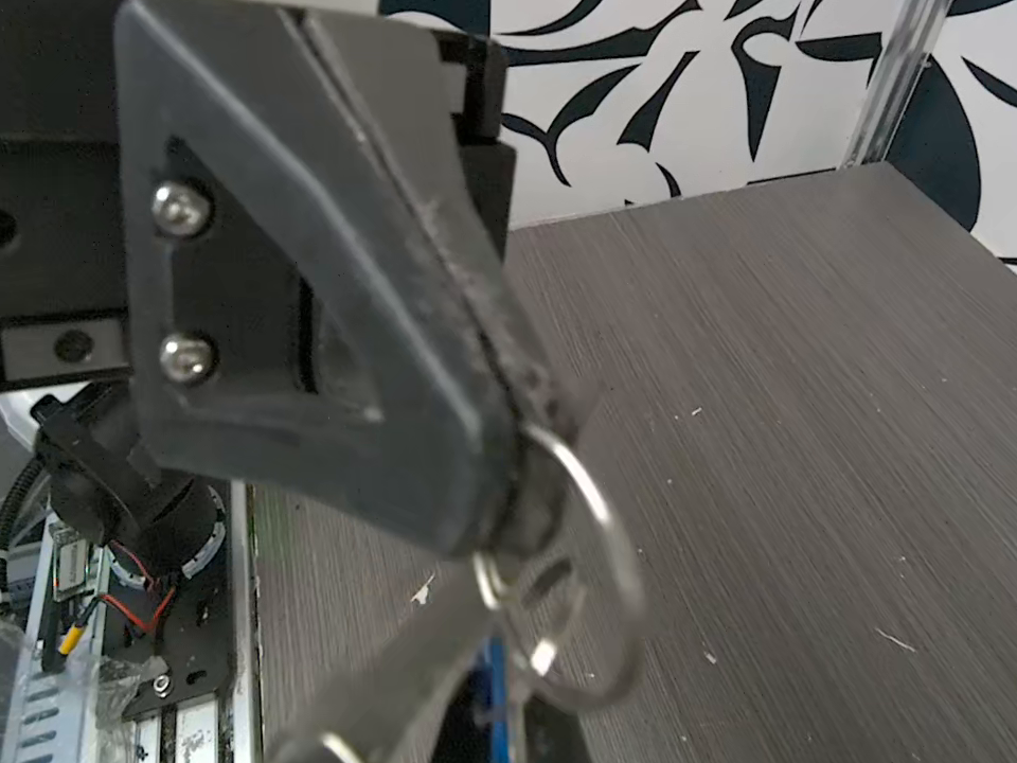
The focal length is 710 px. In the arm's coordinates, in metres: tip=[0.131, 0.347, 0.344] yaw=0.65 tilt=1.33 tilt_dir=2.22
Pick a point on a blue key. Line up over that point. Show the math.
Blue key: at (497, 716)
Going straight down, the gripper lands at: (496, 702)
Gap right in the image ≈ 0.000 m
Gap up in the image ≈ -0.006 m
Image right, in the arm's axes = (cos(yaw), sin(yaw)) = (cos(0.65), sin(0.65)) = (0.796, 0.605)
Image up, in the arm's axes = (-sin(yaw), cos(yaw)) = (-0.605, 0.796)
Move = gap right × image right + gap up × image up = 0.000 × (0.796, 0.605) + (-0.006) × (-0.605, 0.796) = (0.004, -0.005) m
New position = tip + move = (0.131, 0.347) + (0.004, -0.005) = (0.135, 0.342) m
Length of the move = √(0.004² + (-0.005)²) = 0.006 m
Already lined up (within 0.02 m)? 0.006 < 0.02, so yes
